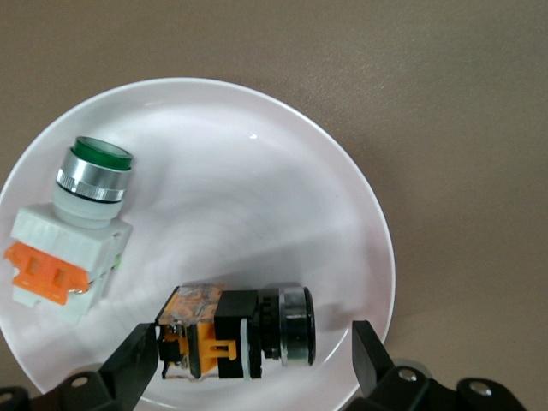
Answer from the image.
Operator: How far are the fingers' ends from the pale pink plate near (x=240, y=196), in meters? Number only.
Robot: 0.065
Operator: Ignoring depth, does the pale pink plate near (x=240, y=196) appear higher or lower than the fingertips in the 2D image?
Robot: higher
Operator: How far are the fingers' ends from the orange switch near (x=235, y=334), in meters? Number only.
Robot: 0.027
